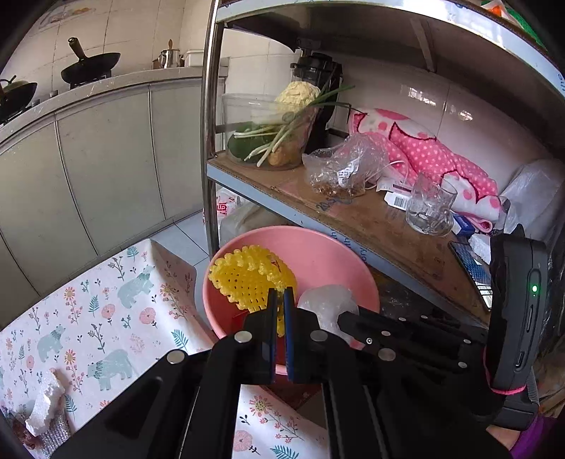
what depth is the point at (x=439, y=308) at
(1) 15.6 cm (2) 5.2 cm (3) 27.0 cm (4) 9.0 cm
(3)
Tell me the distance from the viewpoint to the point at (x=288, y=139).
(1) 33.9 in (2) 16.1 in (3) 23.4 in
(2)
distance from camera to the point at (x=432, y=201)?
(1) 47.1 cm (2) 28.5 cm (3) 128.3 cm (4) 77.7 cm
(2)
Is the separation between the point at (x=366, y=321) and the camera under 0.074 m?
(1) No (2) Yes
(1)
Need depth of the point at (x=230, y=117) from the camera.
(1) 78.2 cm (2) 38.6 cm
(2)
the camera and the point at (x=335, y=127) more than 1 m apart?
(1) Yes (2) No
(2)
